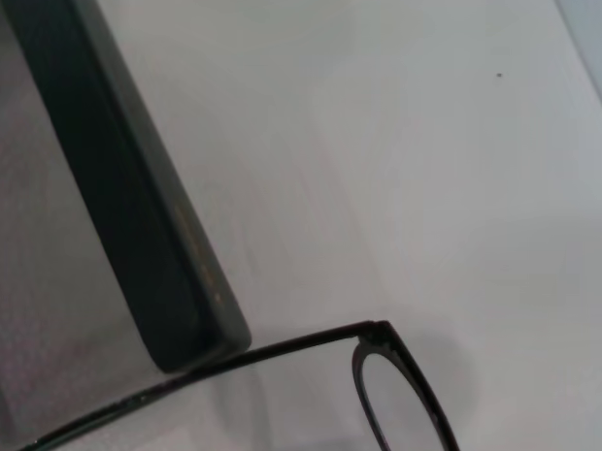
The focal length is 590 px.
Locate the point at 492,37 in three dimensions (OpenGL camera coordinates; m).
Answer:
(0.107, 0.106, -0.332)

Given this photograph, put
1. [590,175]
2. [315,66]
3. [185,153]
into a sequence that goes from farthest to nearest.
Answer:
[590,175]
[315,66]
[185,153]

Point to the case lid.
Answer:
(135, 198)

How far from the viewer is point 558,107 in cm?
33.5

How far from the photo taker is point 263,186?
0.244 meters

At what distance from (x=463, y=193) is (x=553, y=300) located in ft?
0.219

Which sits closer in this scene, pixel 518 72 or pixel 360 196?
pixel 360 196

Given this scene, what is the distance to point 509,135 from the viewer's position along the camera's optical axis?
312mm

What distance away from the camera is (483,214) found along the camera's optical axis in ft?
0.935

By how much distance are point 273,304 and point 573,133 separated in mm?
211

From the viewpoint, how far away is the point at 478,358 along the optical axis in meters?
0.255

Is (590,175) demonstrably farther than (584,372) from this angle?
Yes

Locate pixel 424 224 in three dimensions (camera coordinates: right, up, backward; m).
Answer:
(0.057, 0.000, -0.270)

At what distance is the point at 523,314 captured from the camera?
27.3 centimetres

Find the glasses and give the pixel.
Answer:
(400,385)

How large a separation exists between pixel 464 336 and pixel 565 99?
0.167 m

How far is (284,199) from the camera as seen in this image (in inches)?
9.67

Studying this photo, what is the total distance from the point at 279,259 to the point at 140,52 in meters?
0.103

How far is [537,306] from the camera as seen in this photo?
10.94 inches
